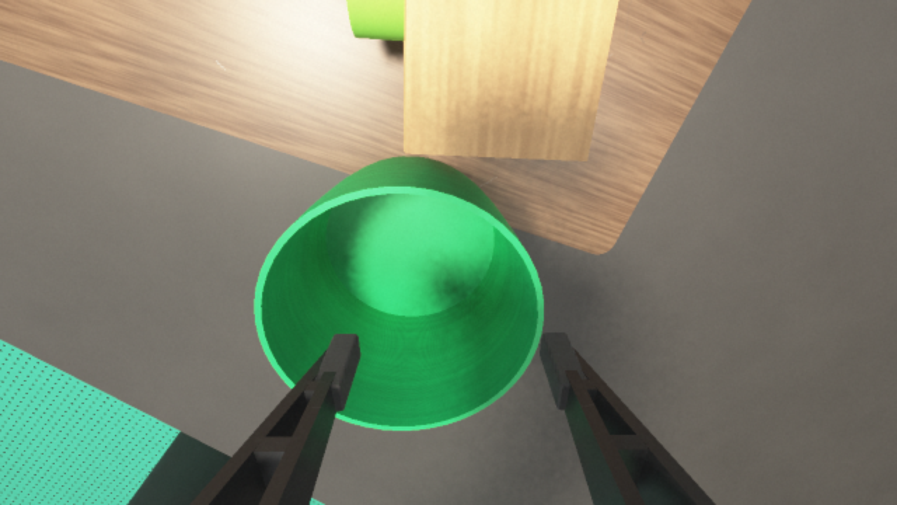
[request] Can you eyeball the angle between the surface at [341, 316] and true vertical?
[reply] ~4 deg
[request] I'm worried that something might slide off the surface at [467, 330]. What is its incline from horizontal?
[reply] ~87 deg
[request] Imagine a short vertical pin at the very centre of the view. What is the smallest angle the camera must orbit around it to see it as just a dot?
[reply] ~24 deg
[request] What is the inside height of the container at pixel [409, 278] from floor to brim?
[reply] ~79 millimetres
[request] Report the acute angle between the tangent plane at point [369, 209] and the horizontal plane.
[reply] ~0 deg
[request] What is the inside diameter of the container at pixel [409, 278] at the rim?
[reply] ~101 millimetres
